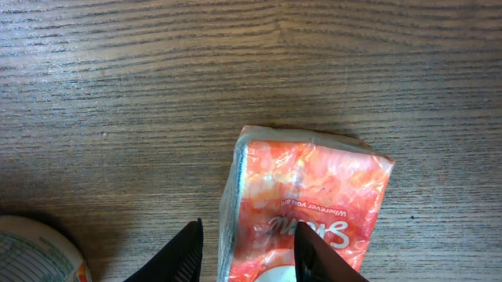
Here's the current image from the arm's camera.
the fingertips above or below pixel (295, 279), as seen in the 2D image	above
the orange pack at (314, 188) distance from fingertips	0.03 m
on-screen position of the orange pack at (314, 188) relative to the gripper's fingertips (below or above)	above
